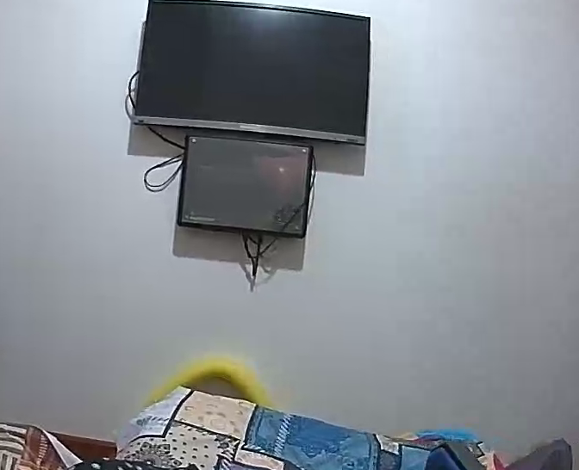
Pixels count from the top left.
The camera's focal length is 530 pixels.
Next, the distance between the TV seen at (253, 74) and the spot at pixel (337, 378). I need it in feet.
Estimated: 3.3 ft.

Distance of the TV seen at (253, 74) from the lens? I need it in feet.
Depth: 5.3 ft.

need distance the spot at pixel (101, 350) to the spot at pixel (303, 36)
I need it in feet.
Straight line: 4.0 ft.

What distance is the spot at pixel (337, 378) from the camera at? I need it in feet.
The depth is 5.6 ft.

